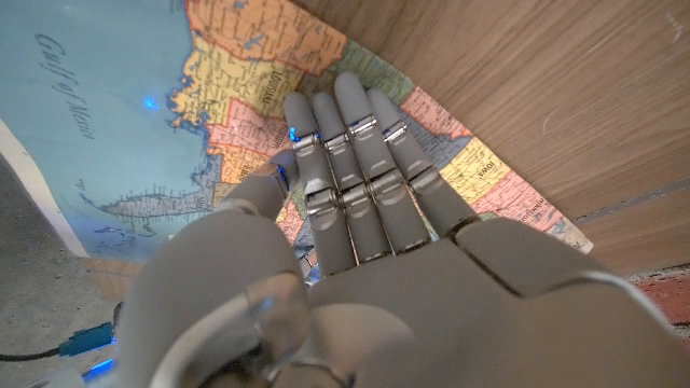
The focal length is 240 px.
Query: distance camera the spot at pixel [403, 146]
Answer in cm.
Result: 11.1 cm
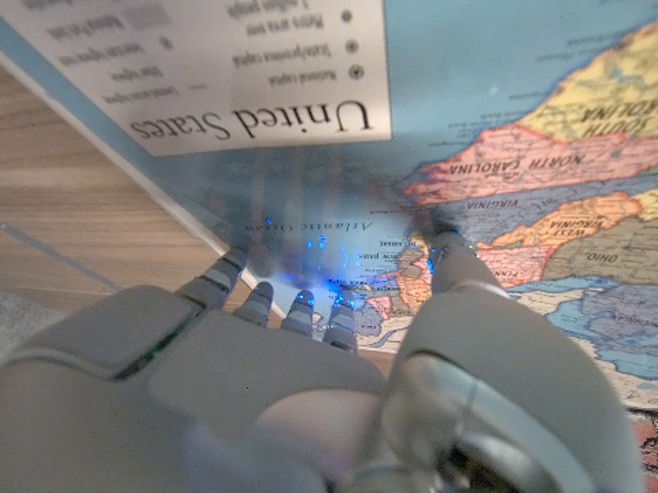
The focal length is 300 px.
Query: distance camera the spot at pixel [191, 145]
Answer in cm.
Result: 10.6 cm
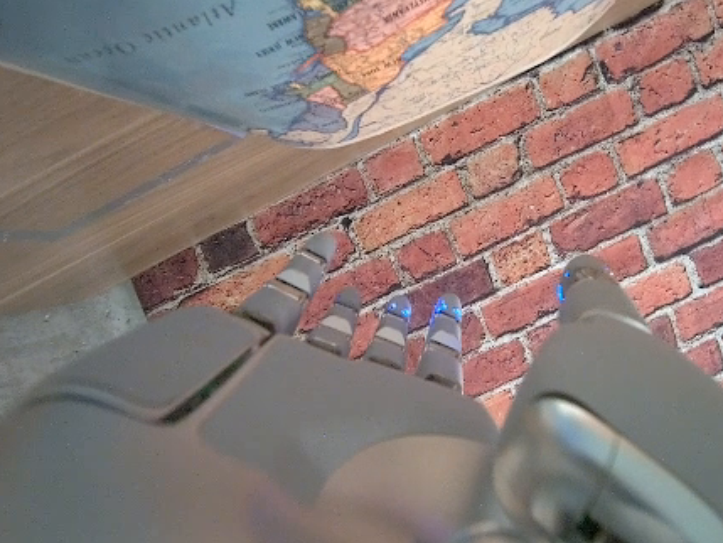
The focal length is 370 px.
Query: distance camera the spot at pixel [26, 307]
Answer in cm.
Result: 57.2 cm
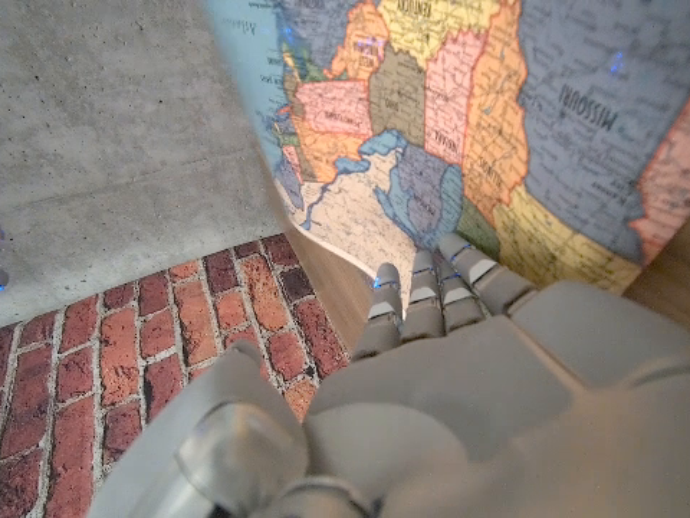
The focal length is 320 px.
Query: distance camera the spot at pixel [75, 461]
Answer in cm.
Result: 50.6 cm
